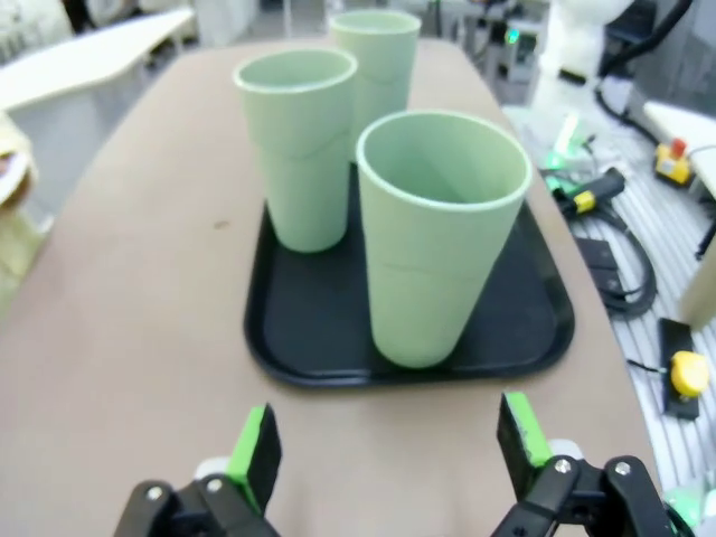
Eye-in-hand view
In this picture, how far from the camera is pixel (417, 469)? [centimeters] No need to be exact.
Roughly 25 centimetres
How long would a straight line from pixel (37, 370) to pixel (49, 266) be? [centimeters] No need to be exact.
Roughly 13 centimetres
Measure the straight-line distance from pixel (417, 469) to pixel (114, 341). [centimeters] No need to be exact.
Roughly 26 centimetres
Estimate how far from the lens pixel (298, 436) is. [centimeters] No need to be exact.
Roughly 26 centimetres
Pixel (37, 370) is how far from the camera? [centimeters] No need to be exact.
Roughly 28 centimetres
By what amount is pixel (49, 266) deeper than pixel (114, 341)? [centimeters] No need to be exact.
Roughly 6 centimetres
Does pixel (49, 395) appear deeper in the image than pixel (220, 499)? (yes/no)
Yes
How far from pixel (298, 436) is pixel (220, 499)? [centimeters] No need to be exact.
Roughly 19 centimetres
